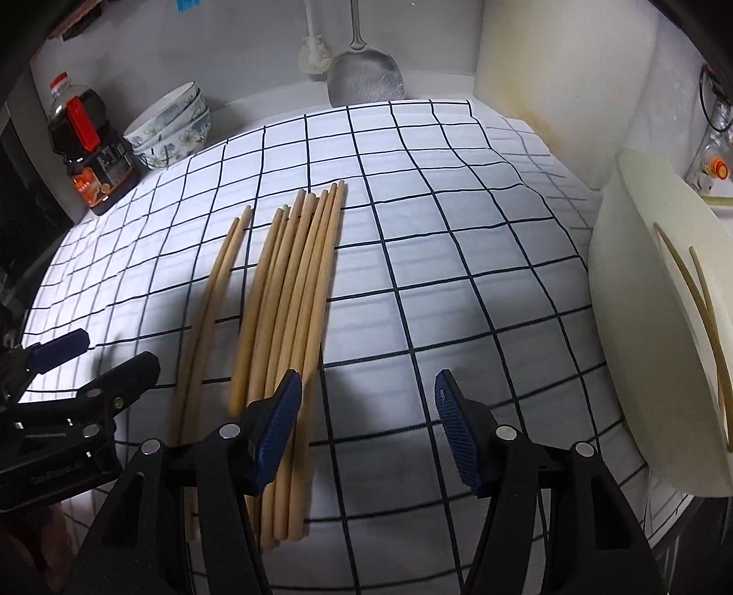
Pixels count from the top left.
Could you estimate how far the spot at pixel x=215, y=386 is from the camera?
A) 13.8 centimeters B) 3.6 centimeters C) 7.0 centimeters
A
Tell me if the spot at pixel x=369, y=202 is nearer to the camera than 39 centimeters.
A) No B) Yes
B
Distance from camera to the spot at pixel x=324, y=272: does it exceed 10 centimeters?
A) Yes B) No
A
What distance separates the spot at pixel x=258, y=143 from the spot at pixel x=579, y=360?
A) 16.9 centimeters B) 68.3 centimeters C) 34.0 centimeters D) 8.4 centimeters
C
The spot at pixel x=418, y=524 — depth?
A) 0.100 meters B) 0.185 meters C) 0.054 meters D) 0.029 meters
A
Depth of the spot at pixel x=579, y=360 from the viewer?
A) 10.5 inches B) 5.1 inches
B
